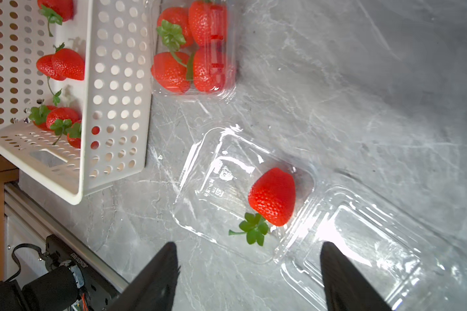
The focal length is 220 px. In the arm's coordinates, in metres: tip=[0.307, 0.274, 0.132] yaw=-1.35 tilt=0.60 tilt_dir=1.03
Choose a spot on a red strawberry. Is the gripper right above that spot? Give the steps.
Red strawberry: at (272, 193)
Spot straight below the gripper: (308, 181)
Error right in the picture ≈ -0.021 m
Error up in the picture ≈ -0.003 m
Picture right, in the arm's axes = (cos(yaw), sin(yaw)) = (cos(-1.35), sin(-1.35)) = (0.219, -0.976)
Picture up, in the arm's axes = (-sin(yaw), cos(yaw)) = (0.976, 0.219)
Move = error right · picture right + error up · picture up = -0.021 · (0.219, -0.976) + (-0.003) · (0.976, 0.219) = (-0.008, 0.020) m
New position = tip + move = (0.307, 0.274) + (-0.008, 0.020) = (0.299, 0.294) m
Distance to move = √((-0.008)² + 0.020²) = 0.022 m
Lined up (within 0.02 m)? 0.022 ≥ 0.02, so no
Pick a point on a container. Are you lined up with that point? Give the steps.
Container: at (207, 79)
Spot straight below the gripper: (308, 181)
Error right in the picture ≈ -0.083 m
Error up in the picture ≈ 0.085 m
Picture right, in the arm's axes = (cos(yaw), sin(yaw)) = (cos(-1.35), sin(-1.35)) = (0.219, -0.976)
Picture up, in the arm's axes = (-sin(yaw), cos(yaw)) = (0.976, 0.219)
Move = error right · picture right + error up · picture up = -0.083 · (0.219, -0.976) + 0.085 · (0.976, 0.219) = (0.065, 0.100) m
New position = tip + move = (0.307, 0.274) + (0.065, 0.100) = (0.372, 0.374) m
Distance to move = √(0.065² + 0.100²) = 0.119 m
Lined up (within 0.02 m)? 0.119 ≥ 0.02, so no
